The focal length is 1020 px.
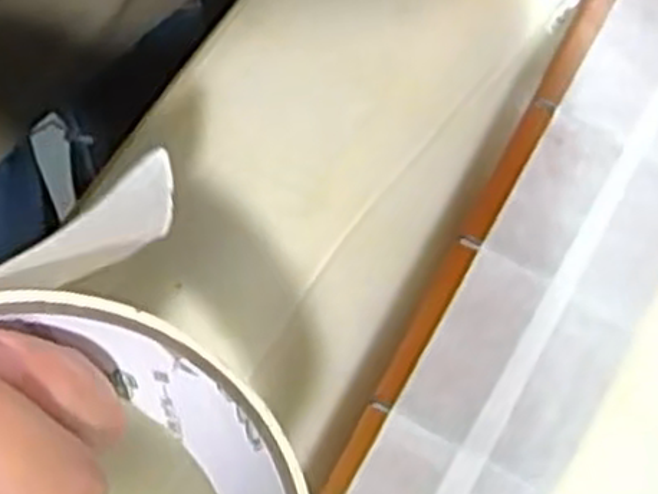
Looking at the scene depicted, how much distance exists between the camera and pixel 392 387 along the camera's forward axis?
234mm

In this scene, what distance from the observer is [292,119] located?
0.297 metres

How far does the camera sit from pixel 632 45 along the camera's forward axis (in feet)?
0.874

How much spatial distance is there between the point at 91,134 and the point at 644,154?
1.206 feet

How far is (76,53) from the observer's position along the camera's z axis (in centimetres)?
53.1

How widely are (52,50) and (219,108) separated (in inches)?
9.78

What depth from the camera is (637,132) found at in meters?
0.258

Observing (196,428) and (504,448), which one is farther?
(504,448)

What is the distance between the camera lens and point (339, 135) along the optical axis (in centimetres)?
29.5

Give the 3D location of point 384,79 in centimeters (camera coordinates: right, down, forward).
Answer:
(1.6, -4.8, 29.8)

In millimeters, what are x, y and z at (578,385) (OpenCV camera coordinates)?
(58, 32, 232)

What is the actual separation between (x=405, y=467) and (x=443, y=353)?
0.093 feet

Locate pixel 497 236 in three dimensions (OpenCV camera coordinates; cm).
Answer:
(4.2, -0.3, 24.7)

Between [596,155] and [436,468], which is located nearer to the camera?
[436,468]

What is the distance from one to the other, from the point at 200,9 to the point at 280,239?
0.321 metres

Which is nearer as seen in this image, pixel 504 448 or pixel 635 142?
pixel 504 448

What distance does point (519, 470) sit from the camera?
224 mm

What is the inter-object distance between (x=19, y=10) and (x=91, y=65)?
65 millimetres

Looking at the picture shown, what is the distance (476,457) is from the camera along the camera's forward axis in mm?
226

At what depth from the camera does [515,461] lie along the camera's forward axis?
22.5 cm

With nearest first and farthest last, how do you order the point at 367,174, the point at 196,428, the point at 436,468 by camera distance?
1. the point at 196,428
2. the point at 436,468
3. the point at 367,174

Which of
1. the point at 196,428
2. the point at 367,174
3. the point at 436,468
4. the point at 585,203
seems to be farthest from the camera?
the point at 367,174

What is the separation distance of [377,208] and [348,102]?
0.035m
